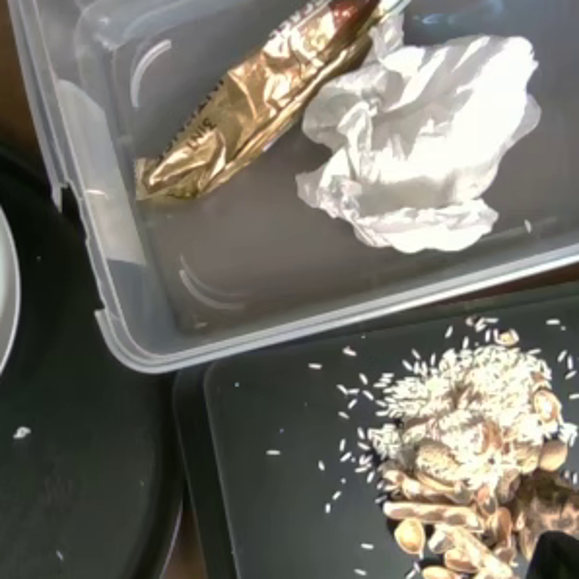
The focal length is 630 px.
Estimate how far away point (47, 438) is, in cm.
35.1
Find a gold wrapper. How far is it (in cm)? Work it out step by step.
Pixel: (317, 47)
Edge pixels: (241, 65), (294, 122)
Apparent size = sqrt((294 - 241)^2 + (122 - 65)^2) = 78 px
Actual size ≈ 3.8 cm
Distance from the camera = focal length * actual size / apparent size = 630 * 3.8 / 78 = 30.7 cm
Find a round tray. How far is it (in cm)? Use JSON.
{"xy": [41, 510], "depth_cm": 35.3}
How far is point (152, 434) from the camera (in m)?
0.345
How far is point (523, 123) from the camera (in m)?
0.306
